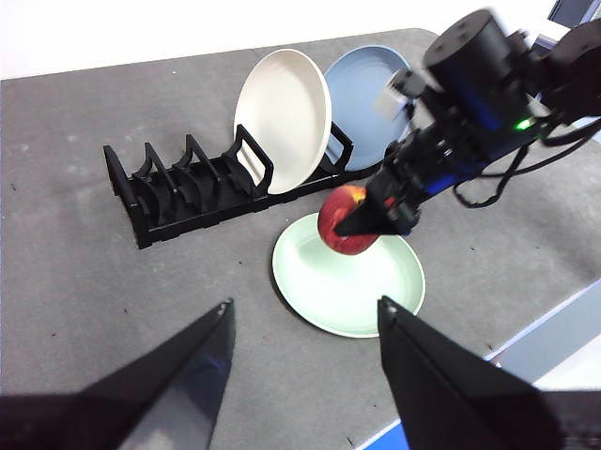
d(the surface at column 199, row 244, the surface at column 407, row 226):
277 mm.
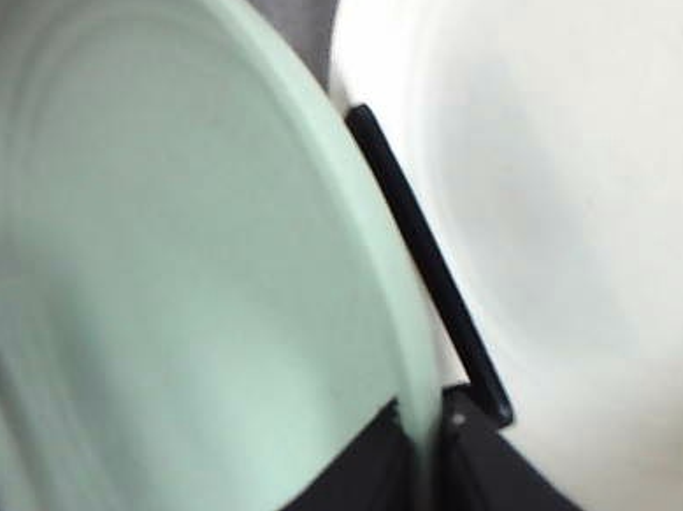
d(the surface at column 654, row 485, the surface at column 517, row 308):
72 mm.
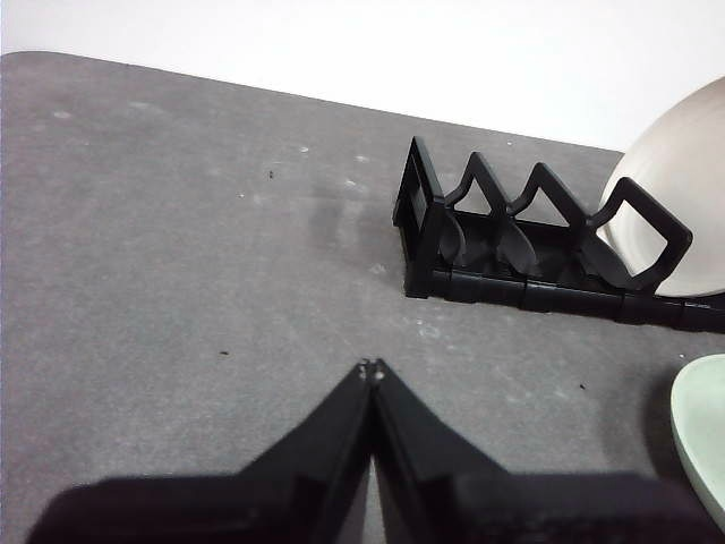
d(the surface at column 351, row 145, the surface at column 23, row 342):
409 mm.
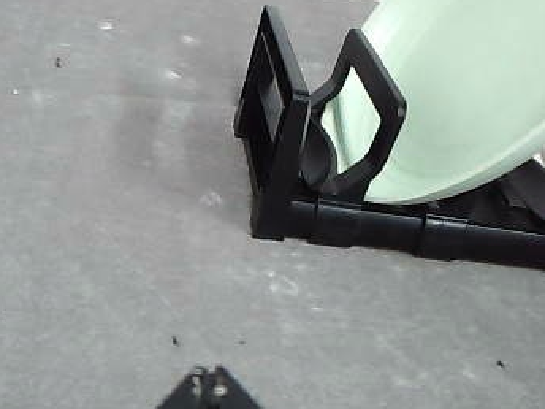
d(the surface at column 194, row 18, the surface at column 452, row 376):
392 mm.
